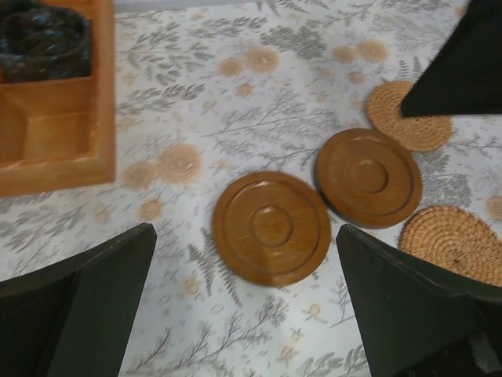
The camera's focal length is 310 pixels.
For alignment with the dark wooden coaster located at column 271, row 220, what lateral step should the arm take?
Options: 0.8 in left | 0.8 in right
0.8 in right
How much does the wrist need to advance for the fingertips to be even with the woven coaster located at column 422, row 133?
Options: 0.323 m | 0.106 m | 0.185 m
0.185 m
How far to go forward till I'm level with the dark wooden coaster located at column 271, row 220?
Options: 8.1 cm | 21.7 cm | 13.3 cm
8.1 cm
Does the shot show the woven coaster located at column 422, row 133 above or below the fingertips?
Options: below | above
above
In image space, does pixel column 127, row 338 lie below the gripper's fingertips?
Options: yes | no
yes
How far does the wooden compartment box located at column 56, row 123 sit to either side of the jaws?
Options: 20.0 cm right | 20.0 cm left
20.0 cm left
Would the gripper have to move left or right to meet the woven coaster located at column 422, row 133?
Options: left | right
right
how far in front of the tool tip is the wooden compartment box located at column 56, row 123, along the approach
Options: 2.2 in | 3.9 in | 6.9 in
6.9 in
